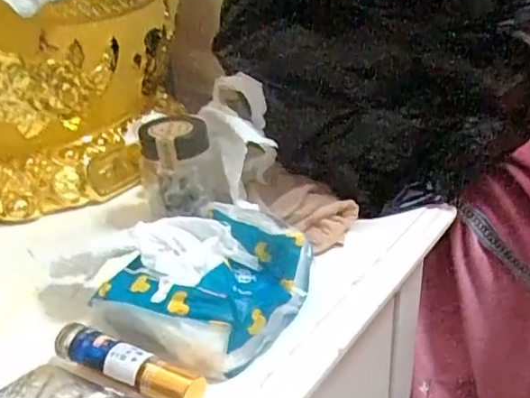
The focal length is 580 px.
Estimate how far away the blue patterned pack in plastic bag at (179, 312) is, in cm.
32.9
